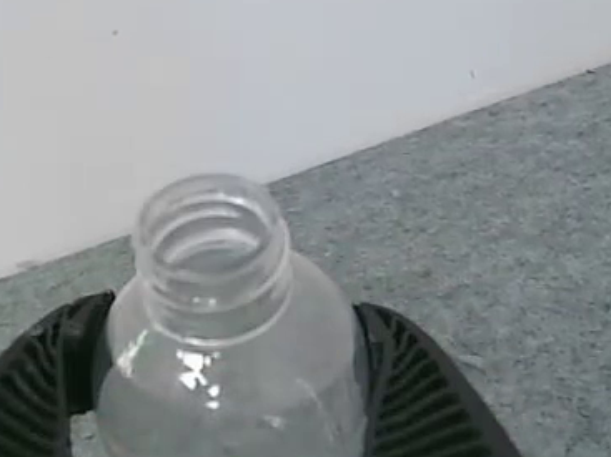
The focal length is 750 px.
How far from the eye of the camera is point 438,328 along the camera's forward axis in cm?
36.4

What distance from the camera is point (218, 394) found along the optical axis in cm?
11.5

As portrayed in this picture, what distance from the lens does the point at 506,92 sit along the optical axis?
21.77 inches

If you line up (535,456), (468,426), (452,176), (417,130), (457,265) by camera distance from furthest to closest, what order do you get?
(417,130) → (452,176) → (457,265) → (535,456) → (468,426)

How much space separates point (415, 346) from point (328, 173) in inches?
15.80

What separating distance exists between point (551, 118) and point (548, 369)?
0.778 ft

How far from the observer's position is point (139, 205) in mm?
497

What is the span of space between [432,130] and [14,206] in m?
0.29

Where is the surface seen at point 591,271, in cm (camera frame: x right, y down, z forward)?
(13.8, 2.0, 37.7)

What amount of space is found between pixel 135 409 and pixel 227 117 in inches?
15.20

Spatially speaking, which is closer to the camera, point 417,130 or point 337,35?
point 337,35

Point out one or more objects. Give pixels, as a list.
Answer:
- open-necked bottle (208, 238)

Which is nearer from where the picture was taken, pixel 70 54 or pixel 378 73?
pixel 70 54

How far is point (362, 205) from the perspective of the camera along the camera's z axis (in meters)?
0.47

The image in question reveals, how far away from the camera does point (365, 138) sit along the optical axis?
0.53m

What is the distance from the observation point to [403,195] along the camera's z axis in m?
0.47

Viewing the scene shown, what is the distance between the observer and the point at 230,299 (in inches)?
4.46

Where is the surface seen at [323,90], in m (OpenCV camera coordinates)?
(0.013, -0.093, 0.503)
